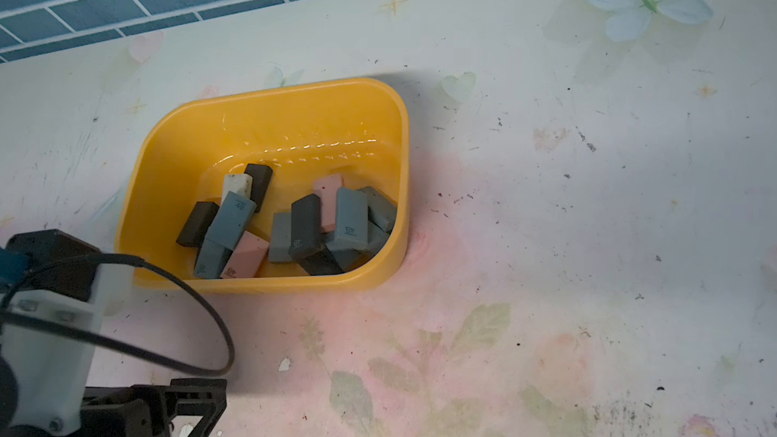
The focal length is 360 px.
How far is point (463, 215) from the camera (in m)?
0.317
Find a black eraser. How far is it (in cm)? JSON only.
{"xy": [192, 236], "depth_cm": 34.5}
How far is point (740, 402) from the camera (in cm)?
24.0
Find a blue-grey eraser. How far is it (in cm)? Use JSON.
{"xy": [227, 227], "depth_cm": 32.5}
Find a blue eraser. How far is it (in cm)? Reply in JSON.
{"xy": [281, 218], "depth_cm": 33.6}
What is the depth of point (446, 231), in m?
0.317
